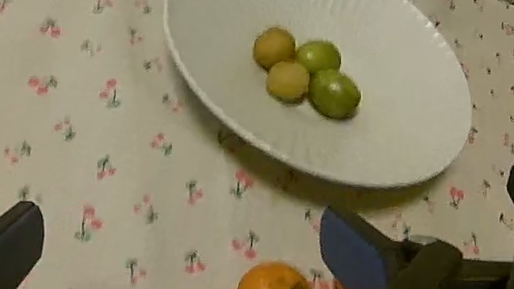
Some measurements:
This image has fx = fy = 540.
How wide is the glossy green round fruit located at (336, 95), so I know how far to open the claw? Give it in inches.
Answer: Width-wise, the glossy green round fruit located at (336, 95) comes in at 1.4 inches.
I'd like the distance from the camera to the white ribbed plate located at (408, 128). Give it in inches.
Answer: From the lens, the white ribbed plate located at (408, 128) is about 13.1 inches away.
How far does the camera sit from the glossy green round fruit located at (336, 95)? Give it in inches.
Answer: Measured from the camera, the glossy green round fruit located at (336, 95) is 13.0 inches away.
